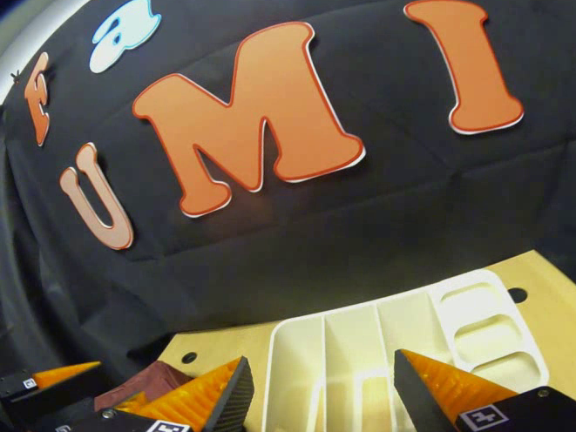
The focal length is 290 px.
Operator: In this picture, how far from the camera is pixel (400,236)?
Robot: 0.496 metres
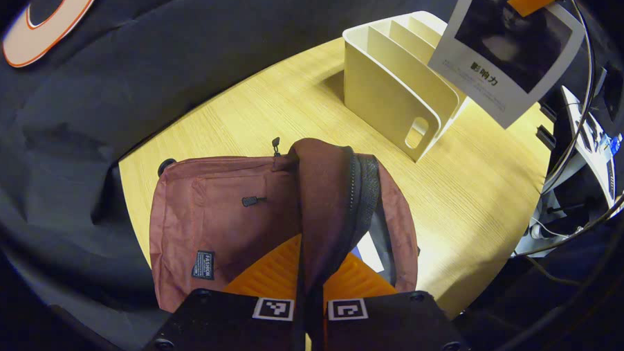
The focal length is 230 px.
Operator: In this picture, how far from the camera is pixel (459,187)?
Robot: 0.369 metres
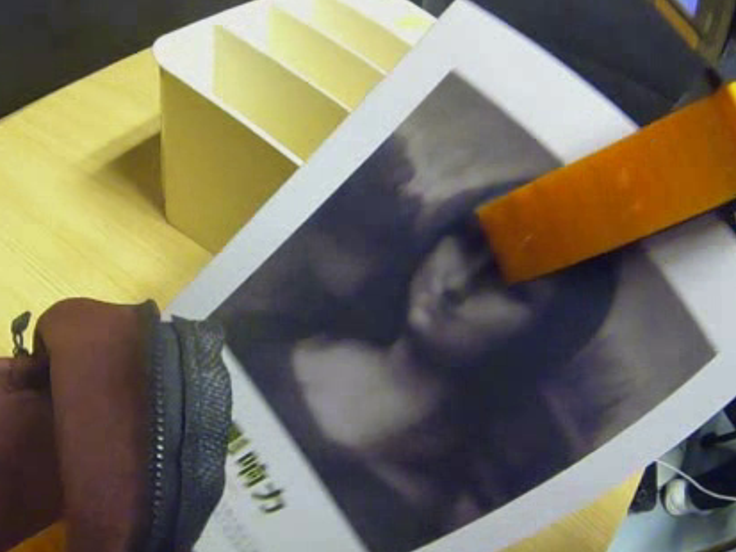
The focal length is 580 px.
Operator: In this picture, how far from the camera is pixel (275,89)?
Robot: 0.444 metres
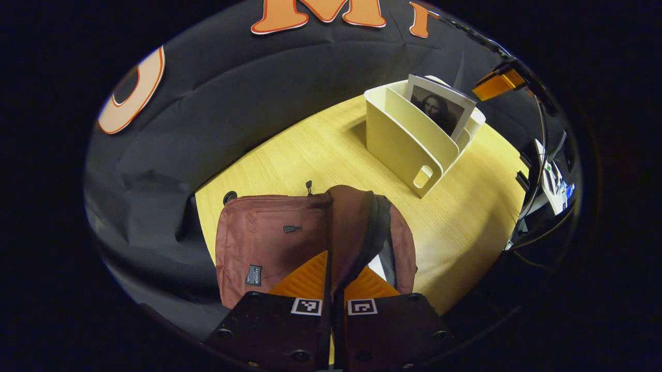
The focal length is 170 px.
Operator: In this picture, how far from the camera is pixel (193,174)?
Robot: 0.390 metres
